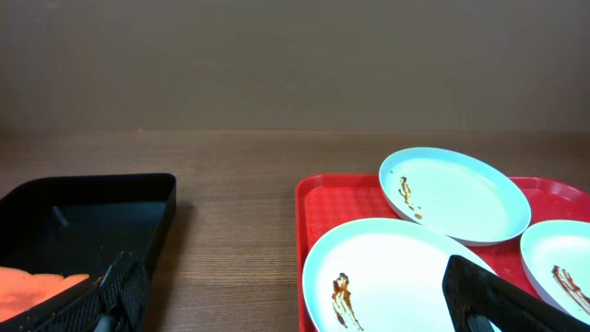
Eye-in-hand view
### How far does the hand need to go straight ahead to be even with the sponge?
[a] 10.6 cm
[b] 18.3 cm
a

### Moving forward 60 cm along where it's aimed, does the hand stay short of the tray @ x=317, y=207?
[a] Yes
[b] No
b

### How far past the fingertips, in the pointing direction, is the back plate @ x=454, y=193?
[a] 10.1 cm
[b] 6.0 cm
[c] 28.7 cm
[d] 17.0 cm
c

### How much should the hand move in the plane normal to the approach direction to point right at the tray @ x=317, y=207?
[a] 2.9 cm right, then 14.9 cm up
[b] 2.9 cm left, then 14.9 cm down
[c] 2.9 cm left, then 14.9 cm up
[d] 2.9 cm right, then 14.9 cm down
d

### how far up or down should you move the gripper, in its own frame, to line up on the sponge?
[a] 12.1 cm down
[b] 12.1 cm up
a

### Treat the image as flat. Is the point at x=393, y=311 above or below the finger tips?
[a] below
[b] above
a

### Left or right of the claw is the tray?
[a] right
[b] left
a

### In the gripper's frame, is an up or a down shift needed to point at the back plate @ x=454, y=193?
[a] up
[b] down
b

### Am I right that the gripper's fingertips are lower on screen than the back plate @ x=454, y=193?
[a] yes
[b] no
a

